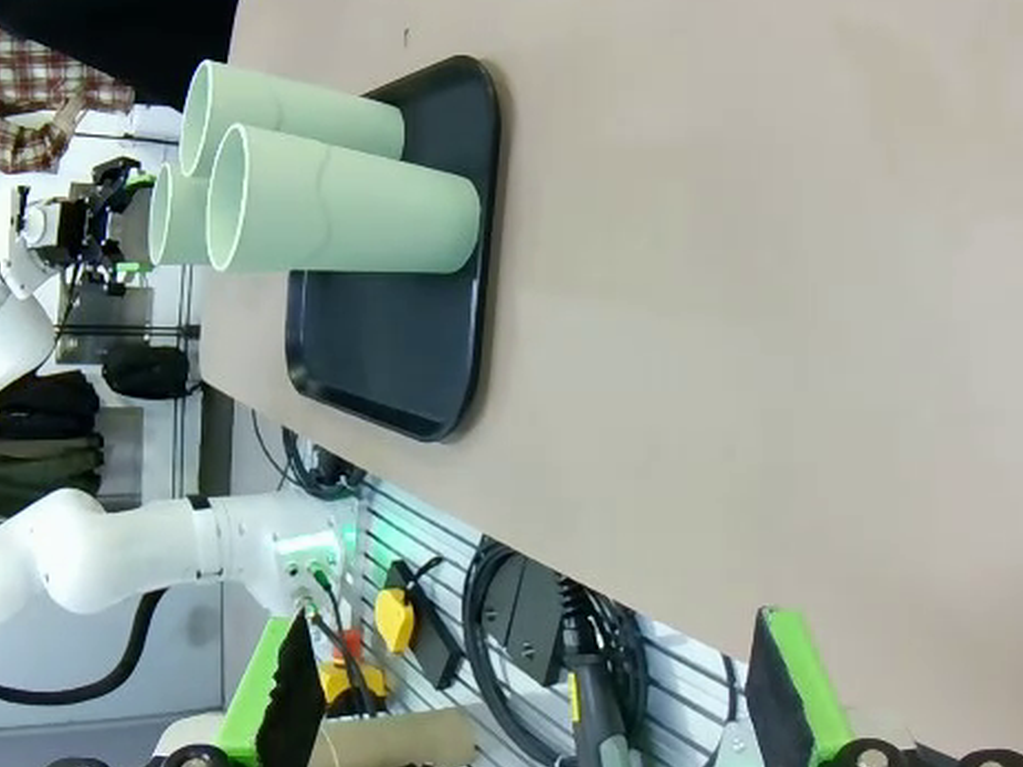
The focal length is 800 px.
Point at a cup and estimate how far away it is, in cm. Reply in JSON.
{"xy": [297, 202], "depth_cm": 42.2}
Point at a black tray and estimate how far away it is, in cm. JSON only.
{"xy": [381, 345], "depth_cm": 62.0}
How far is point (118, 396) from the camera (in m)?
3.987
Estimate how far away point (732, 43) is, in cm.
33.9
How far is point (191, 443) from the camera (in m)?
4.272
